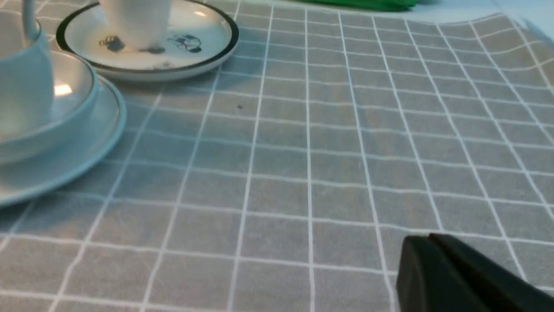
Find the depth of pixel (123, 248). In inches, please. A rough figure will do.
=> Roughly 10 inches.
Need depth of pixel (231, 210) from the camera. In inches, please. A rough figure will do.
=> Close to 11 inches.
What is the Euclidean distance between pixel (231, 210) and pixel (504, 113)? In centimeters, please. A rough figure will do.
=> Estimated: 32 centimeters.
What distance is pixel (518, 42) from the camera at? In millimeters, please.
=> 524 millimeters.
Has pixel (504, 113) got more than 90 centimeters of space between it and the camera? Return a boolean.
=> false
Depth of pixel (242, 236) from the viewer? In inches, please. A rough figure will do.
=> Its depth is about 11 inches.
